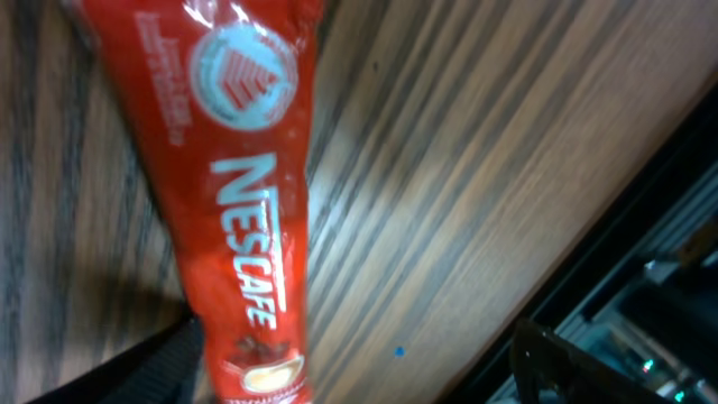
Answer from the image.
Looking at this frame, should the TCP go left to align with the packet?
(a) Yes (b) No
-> a
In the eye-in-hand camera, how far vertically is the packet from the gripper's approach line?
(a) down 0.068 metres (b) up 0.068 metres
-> b
